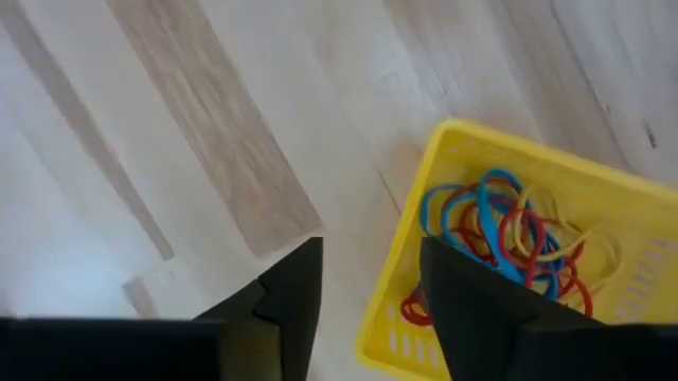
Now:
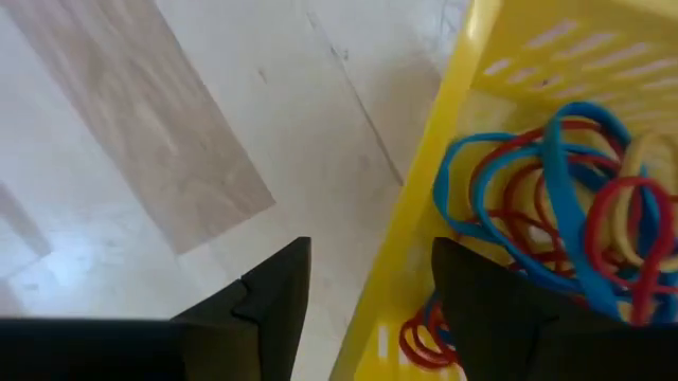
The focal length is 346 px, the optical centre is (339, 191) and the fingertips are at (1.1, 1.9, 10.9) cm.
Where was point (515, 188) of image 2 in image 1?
[466, 216]
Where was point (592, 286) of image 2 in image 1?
[505, 268]
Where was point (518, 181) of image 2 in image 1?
[467, 212]
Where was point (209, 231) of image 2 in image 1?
[280, 243]
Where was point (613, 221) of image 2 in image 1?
[514, 233]
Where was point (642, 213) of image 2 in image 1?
[528, 229]
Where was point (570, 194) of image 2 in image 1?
[492, 219]
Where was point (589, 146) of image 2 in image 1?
[502, 192]
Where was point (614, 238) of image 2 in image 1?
[515, 243]
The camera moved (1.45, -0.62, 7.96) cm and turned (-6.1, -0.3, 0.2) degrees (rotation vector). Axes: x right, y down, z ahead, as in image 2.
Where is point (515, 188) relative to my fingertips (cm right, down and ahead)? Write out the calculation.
Same point in image 1: (466, 216)
Lens distortion: small
Corrected for the turn = (466, 216) rotated by (6.1, 0.3, -0.2) degrees = (468, 179)
Disparity in x = 468 - 515 = -47 px
Pixels from centre = 468 - 339 = 129 px
Depth = (focal length * move right - pixels from centre * move ahead) / disparity = (346 * 1.45 - 129 * 7.96) / (-47) = (501.7 - 1026.84) / (-47) = -525.14 / (-47) = 11.2 cm
Right of the camera = (x - centre x) * depth / focal length = (515 - 339) * 11.2 / 346 = 5.7 cm
Down from the camera = (y - centre y) * depth / focal length = (188 - 191) * 11.2 / 346 = -0.1 cm
From the fingertips = (right, down, depth) - fingertips = (5.7, -0.1, 11.2) - (1.1, 1.9, 10.9) = (4.6, -2.0, 0.3) cm
Would the fingertips close on that exact spot? maybe
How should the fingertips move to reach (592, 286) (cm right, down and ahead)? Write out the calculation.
Same point in image 1: (505, 268)
Lens distortion: small
Corrected for the turn = (505, 268) rotated by (6.1, 0.3, -0.2) degrees = (504, 230)
Disparity in x = 504 - 592 = -88 px
Pixels from centre = 504 - 339 = 165 px
Depth = (focal length * move right - pixels from centre * move ahead) / disparity = (346 * 1.45 - 165 * 7.96) / (-88) = (501.7 - 1313.4) / (-88) = -811.7 / (-88) = 9.2 cm
Right of the camera = (x - centre x) * depth / focal length = (592 - 339) * 9.2 / 346 = 6.7 cm
Down from the camera = (y - centre y) * depth / focal length = (286 - 191) * 9.2 / 346 = 2.5 cm
From the fingertips = (right, down, depth) - fingertips = (6.7, 2.5, 9.2) - (1.1, 1.9, 10.9) = (5.6, 0.6, -1.7) cm
Would the fingertips close on that exact spot? no
